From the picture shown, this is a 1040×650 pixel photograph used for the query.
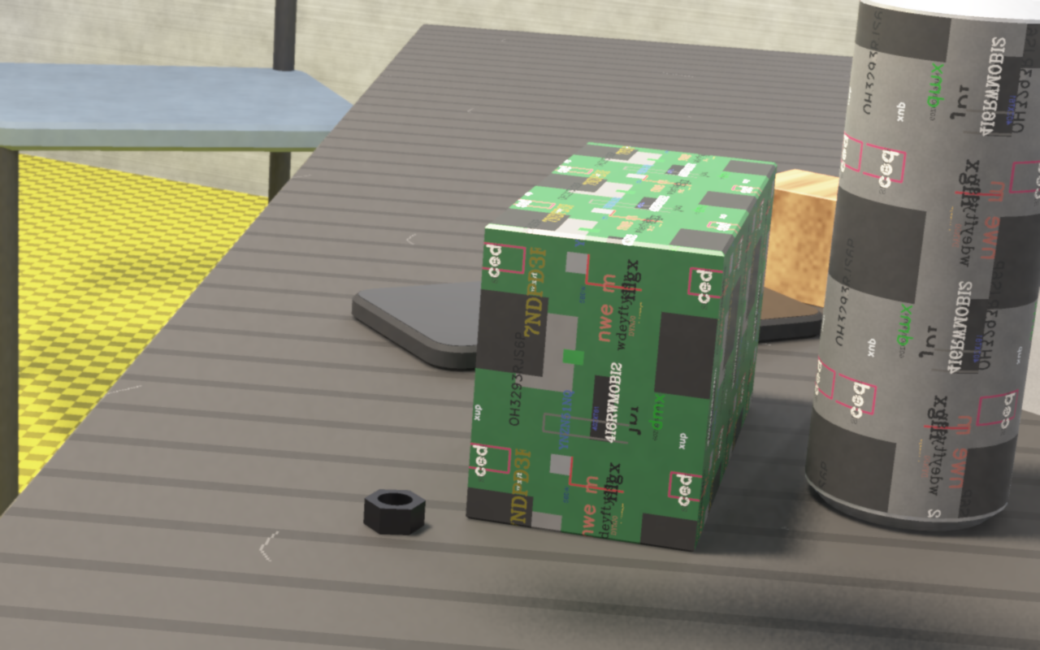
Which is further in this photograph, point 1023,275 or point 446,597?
point 1023,275

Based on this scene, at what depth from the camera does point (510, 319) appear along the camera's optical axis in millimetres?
456

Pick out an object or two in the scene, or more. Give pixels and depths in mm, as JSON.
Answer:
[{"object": "box", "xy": [618, 344], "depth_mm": 451}]

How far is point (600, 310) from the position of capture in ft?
1.48

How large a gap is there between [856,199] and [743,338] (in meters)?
0.06

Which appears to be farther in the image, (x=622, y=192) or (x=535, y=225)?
(x=622, y=192)

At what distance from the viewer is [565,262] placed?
449 millimetres

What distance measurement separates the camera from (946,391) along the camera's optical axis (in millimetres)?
472

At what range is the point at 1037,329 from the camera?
1.920 ft

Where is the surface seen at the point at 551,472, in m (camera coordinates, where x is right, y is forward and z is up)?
(0.008, 0.463, -0.036)

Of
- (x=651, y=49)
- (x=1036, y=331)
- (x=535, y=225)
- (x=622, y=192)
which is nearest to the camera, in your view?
(x=535, y=225)

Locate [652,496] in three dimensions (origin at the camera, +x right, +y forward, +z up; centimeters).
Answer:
(3.2, 45.9, -4.1)

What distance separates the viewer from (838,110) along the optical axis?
1166 mm

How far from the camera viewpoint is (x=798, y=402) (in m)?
0.58

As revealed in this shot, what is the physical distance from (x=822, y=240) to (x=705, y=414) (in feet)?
0.84

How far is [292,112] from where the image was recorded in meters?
2.15

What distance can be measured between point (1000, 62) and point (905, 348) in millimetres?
73

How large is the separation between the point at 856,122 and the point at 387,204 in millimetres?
371
